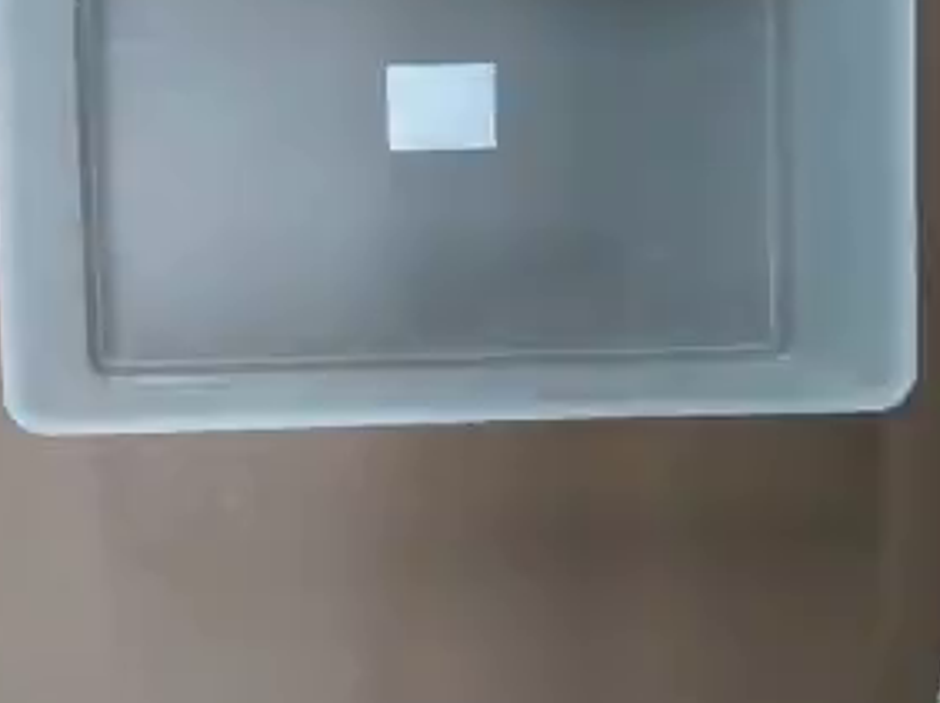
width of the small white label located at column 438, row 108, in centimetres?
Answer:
4.5 centimetres.
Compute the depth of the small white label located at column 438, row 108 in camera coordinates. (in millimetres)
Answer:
552 millimetres.
